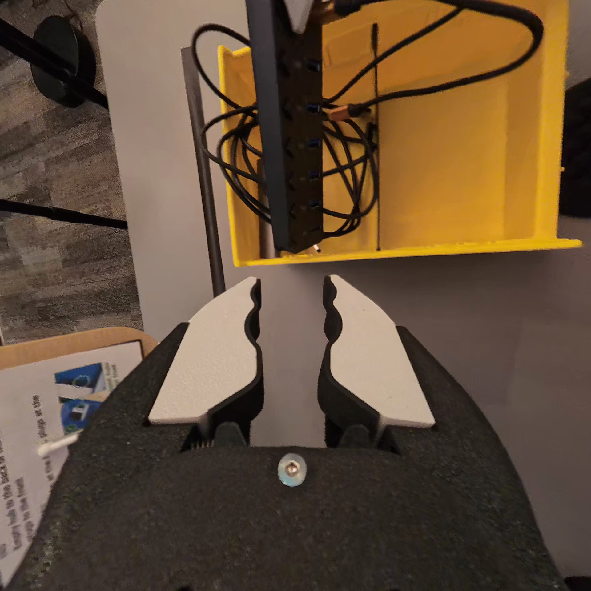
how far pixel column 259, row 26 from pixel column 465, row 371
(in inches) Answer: Around 14.4 in.
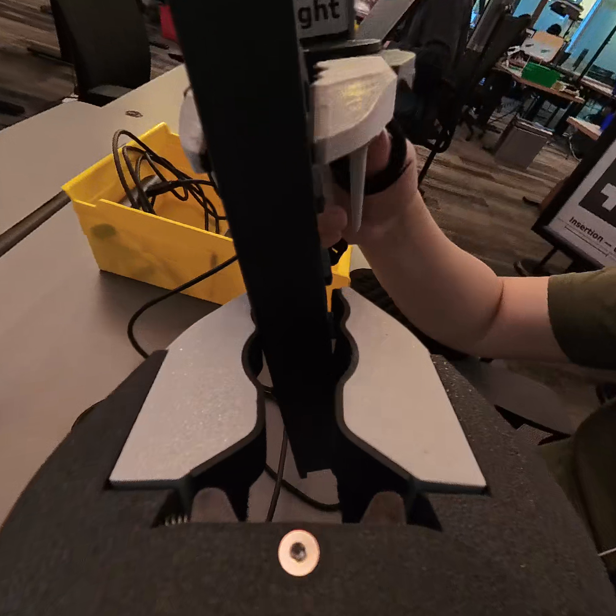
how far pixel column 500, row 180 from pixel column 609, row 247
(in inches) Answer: Around 126.2 in.
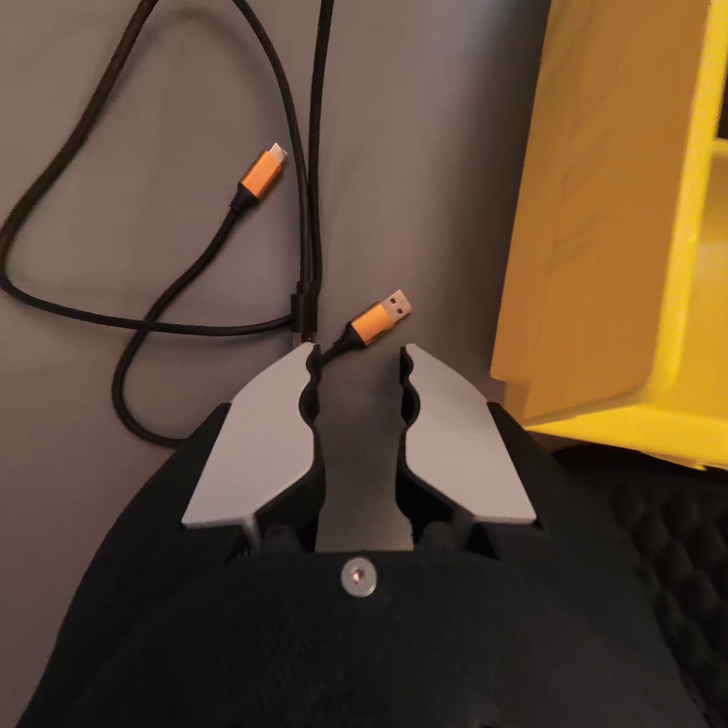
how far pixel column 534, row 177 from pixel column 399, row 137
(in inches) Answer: Around 2.8 in.
